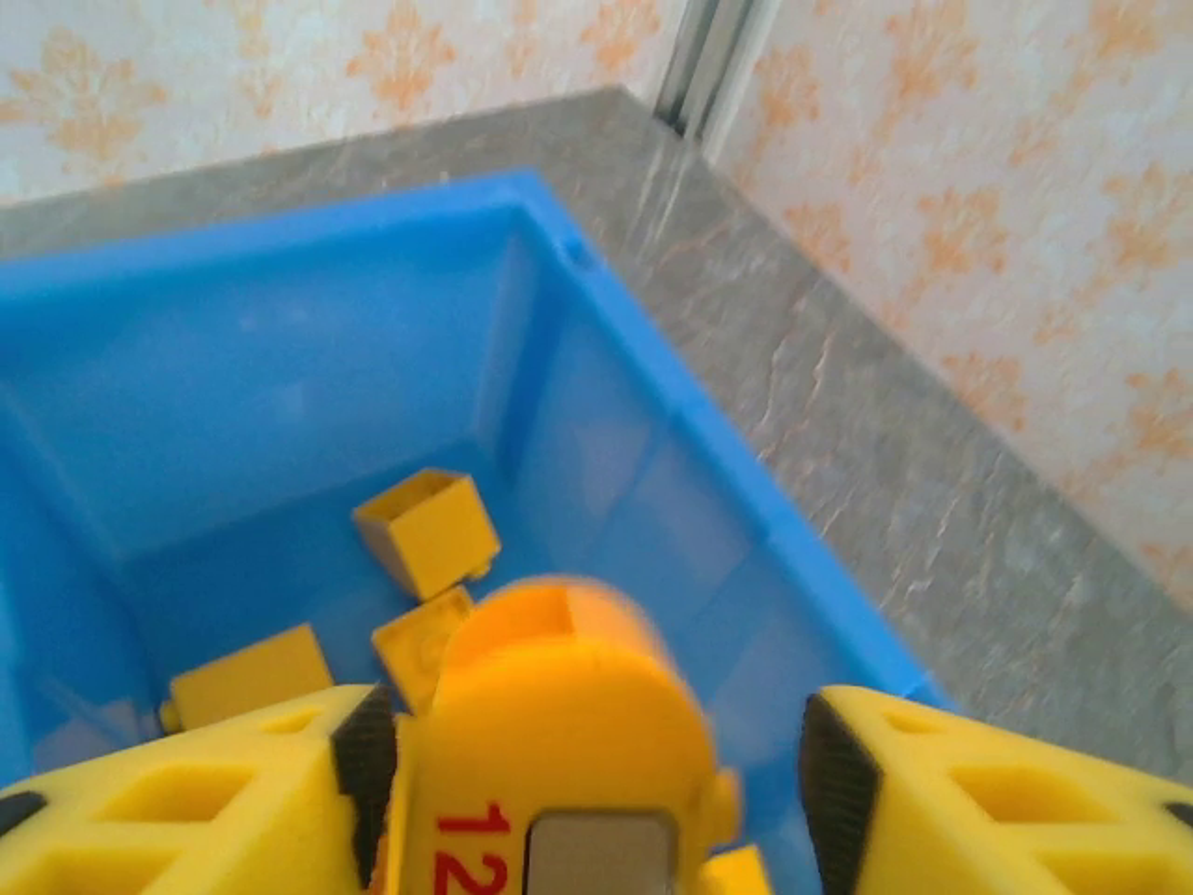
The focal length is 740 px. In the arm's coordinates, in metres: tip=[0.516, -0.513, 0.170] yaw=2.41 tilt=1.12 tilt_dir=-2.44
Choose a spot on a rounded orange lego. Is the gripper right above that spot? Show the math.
Rounded orange lego: at (562, 692)
Spot straight below the gripper: (596, 720)
Offset right in the image: about -0.009 m
Offset up in the image: about -0.003 m
Image right, in the arm's axes = (cos(yaw), sin(yaw)) = (cos(2.41), sin(2.41)) = (-0.744, 0.668)
Image up, in the arm's axes = (-sin(yaw), cos(yaw)) = (-0.668, -0.744)
Move = offset right * image right + offset up * image up = -0.009 * (-0.744, 0.668) + (-0.003) * (-0.668, -0.744) = (0.009, -0.004) m
New position = tip + move = (0.516, -0.513) + (0.009, -0.004) = (0.525, -0.517) m
Length of the move = sqrt(0.009^2 + (-0.004)^2) = 0.010 m
Lined up (within 0.02 m)? 0.010 < 0.02, so yes
